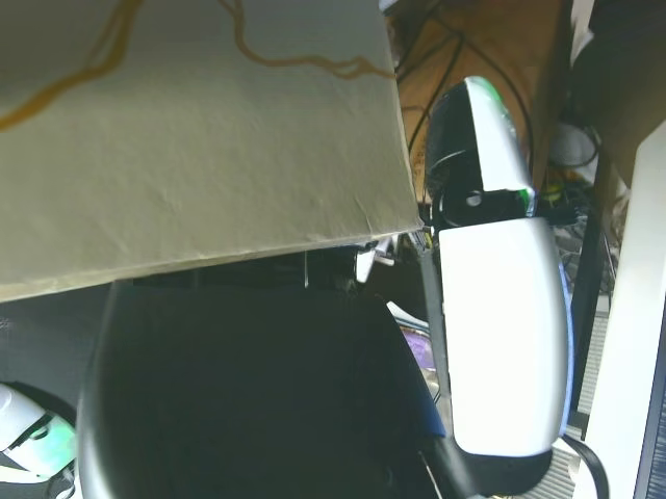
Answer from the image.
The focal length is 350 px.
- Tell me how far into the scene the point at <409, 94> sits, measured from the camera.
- 66.9 cm.
